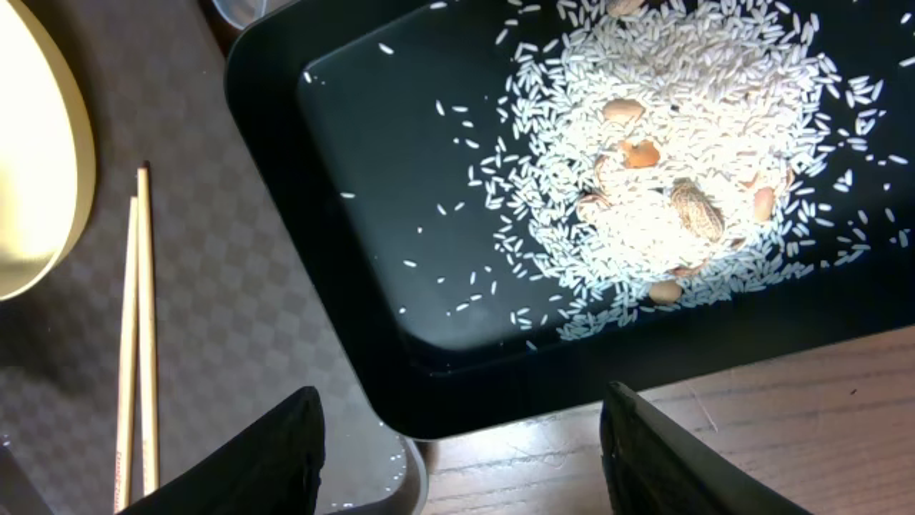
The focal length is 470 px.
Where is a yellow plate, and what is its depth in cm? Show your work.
Location: (46, 130)
Edge pixels: (47, 33), (47, 272)
Size in the image = 272 - 33 = 239 px
Physical size ≈ 12.3 cm
Depth = focal length × physical size / size in the image = 470 × 12.3 / 239 = 24.2 cm
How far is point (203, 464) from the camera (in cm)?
6.4
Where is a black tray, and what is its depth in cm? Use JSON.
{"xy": [345, 133], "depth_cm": 21.7}
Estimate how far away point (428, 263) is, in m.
0.229
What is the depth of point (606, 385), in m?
0.196
